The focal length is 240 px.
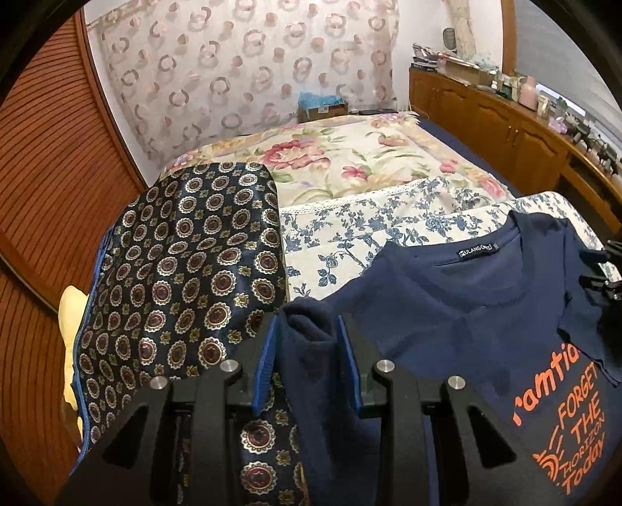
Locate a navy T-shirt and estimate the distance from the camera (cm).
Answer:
[459,311], 16.5 cm

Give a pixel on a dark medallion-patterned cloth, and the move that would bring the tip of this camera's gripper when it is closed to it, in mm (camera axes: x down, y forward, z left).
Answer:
(175,272), offset (-26, 4, 85)

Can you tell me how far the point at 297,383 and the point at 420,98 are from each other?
2.276m

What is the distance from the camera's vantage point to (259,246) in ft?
0.471

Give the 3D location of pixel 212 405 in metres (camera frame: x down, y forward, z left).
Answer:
(0.042, 0.056, 0.028)

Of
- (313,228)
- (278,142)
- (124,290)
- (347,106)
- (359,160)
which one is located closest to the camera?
(124,290)

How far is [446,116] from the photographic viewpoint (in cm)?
137.6

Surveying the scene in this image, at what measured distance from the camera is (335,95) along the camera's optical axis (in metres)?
1.571

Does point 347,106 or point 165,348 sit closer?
point 165,348

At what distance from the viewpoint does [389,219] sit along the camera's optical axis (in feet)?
1.941

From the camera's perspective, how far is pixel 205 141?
1.605 m

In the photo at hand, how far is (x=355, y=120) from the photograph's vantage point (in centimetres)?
111.0

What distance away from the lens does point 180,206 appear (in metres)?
0.166

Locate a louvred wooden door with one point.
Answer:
[46, 194]

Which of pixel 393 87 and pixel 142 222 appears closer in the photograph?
pixel 142 222

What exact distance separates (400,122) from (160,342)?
4.479ft

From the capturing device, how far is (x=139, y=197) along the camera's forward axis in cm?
17.7

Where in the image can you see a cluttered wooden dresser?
(505, 120)

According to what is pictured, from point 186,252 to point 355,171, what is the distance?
0.751 metres

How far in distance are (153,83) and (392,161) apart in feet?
5.682

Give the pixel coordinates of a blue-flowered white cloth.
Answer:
(350, 237)

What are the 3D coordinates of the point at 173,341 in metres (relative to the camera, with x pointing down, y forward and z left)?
(0.044, 0.107, 0.072)

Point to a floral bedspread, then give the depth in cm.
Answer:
(350,155), 87.7 cm
